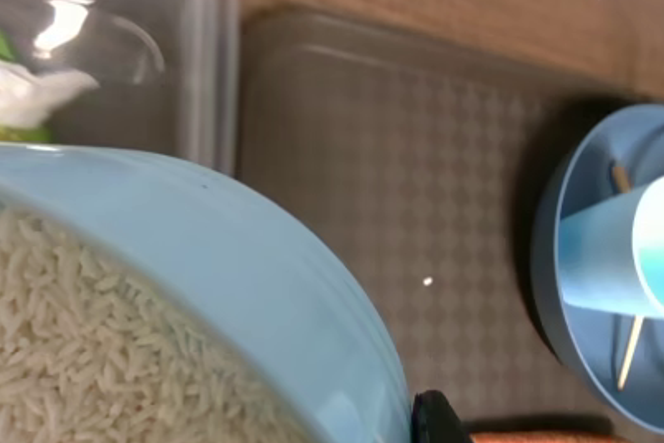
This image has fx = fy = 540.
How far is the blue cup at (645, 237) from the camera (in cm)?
27.6
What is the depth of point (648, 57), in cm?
42.4
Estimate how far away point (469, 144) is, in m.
0.335
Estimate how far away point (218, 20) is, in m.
0.278
